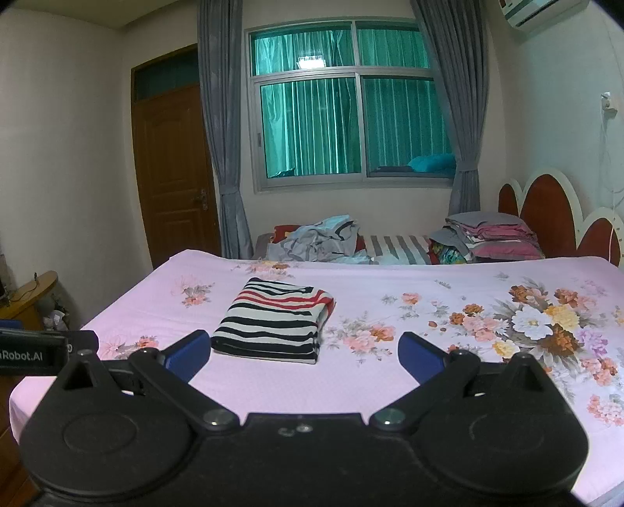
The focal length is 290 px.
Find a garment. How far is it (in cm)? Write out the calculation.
Location: (276, 321)
Endpoints: (225, 313), (320, 328)
Span in the image = √((320 - 225)² + (328 - 313)²) = 96 px
Physical span ≈ 21.6 cm
Depth = focal length × physical span / span in the image = 290 × 21.6 / 96 = 65.2 cm
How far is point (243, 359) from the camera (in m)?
0.56
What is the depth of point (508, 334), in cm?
53.8
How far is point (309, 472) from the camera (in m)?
0.04
